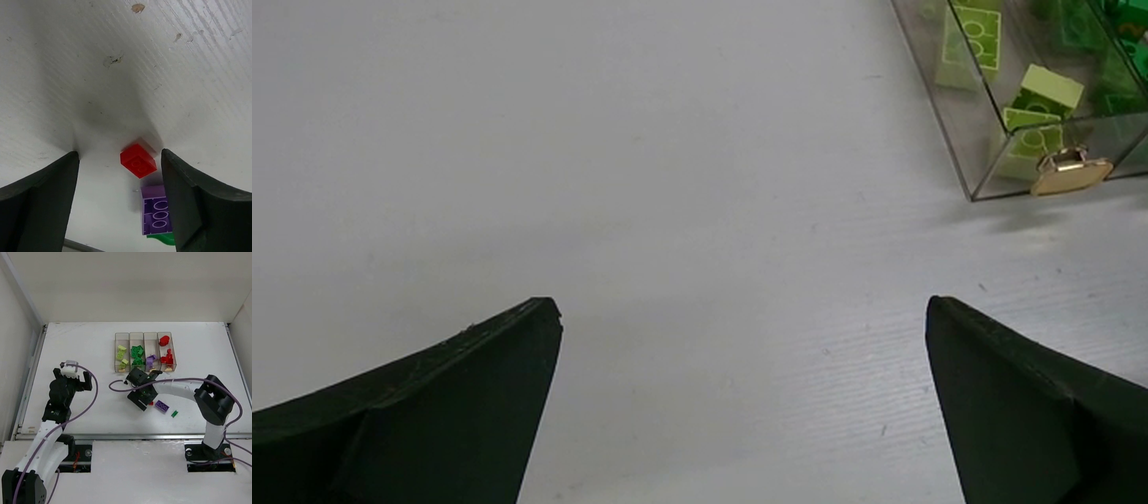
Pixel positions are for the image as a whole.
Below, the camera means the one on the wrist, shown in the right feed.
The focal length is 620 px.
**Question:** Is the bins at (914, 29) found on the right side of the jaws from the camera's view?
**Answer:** Yes.

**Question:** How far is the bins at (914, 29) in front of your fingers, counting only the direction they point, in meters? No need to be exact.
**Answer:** Approx. 0.27 m.

